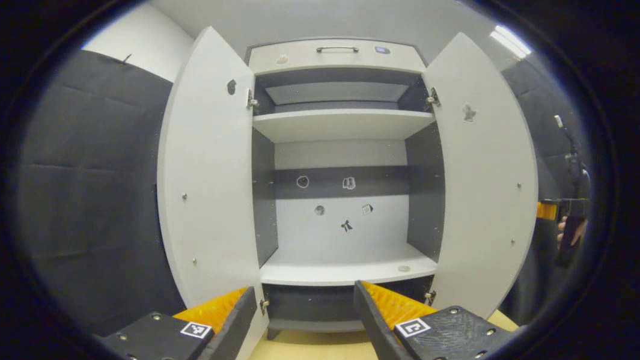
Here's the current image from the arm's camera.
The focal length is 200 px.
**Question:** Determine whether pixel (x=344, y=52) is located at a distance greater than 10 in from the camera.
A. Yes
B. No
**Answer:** A

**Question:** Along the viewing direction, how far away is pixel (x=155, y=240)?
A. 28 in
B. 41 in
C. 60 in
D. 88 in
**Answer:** A

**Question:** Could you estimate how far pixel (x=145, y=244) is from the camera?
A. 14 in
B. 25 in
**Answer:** B

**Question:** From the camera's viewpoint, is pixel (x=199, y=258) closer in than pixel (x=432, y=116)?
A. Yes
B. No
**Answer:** A

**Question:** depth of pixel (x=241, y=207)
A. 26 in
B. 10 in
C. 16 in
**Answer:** C

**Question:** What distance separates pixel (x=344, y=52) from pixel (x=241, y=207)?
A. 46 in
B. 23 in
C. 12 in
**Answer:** B

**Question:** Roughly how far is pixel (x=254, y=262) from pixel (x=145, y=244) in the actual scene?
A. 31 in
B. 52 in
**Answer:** A

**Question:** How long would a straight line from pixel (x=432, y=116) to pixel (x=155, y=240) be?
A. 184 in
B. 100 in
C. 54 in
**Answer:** C

